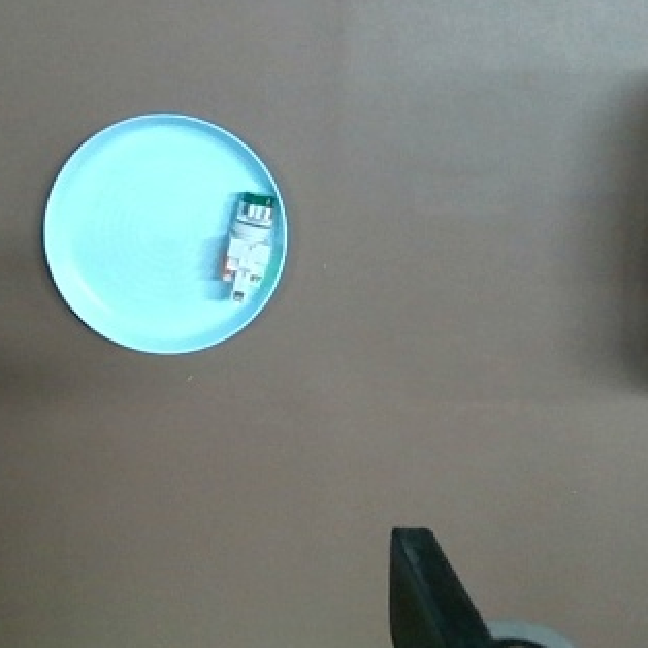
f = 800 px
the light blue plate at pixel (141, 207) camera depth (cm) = 62
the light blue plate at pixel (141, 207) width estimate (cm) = 19
